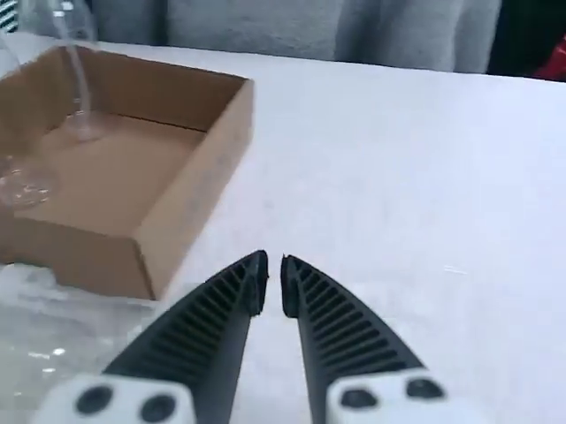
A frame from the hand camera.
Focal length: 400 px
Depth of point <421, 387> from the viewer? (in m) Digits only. 0.077
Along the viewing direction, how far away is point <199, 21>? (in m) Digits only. 0.463
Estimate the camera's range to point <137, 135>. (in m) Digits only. 0.317
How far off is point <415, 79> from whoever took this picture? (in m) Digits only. 0.422
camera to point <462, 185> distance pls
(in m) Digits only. 0.304
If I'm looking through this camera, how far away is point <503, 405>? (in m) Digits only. 0.186
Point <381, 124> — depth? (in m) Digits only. 0.359
